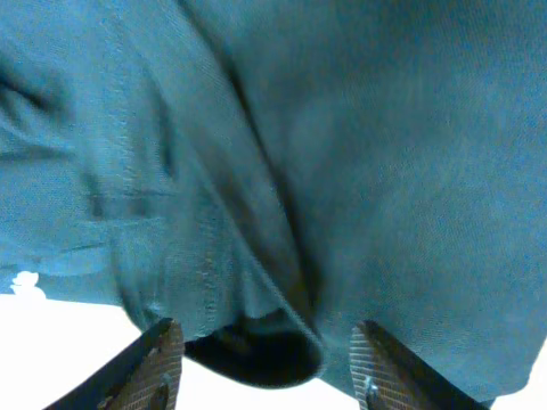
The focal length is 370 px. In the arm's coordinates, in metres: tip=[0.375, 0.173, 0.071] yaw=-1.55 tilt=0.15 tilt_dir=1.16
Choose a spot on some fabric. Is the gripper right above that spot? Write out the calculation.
Fabric: at (277, 170)
Where the gripper would land: (284, 245)
Offset right in the picture ≈ -0.003 m
Offset up in the picture ≈ 0.028 m
Picture right, in the arm's axes = (cos(yaw), sin(yaw)) = (cos(-1.55), sin(-1.55)) = (0.021, -1.000)
Picture up, in the arm's axes = (-sin(yaw), cos(yaw)) = (1.000, 0.021)
Move = offset right × picture right + offset up × picture up = -0.003 × (0.021, -1.000) + 0.028 × (1.000, 0.021) = (0.028, 0.004) m
New position = tip + move = (0.375, 0.173) + (0.028, 0.004) = (0.403, 0.177) m
Length of the move = √(0.028² + 0.004²) = 0.028 m
Lined up (within 0.02 m)? 0.028 ≥ 0.02, so no
